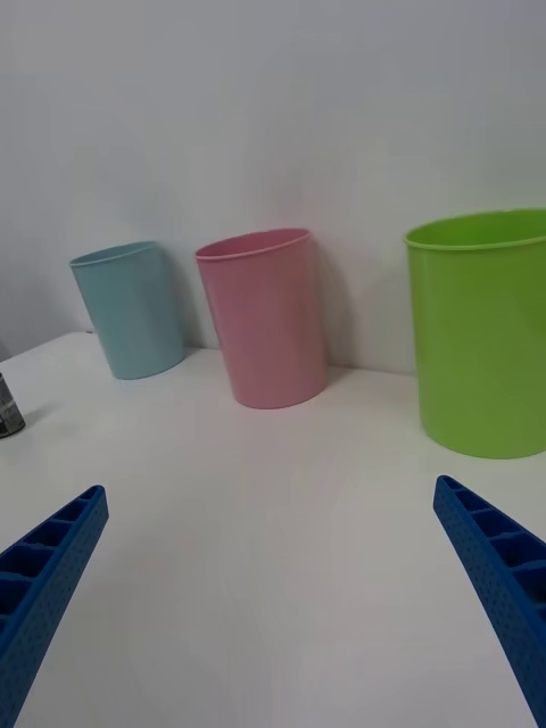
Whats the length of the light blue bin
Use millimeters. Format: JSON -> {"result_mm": 257}
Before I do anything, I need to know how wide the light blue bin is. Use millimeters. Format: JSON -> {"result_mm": 142}
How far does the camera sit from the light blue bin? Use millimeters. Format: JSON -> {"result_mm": 737}
